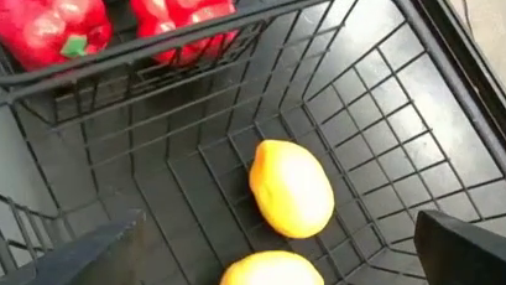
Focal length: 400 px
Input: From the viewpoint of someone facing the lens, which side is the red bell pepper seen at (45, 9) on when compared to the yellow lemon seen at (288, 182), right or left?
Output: right
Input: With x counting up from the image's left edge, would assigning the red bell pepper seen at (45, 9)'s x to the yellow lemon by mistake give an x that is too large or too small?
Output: too small
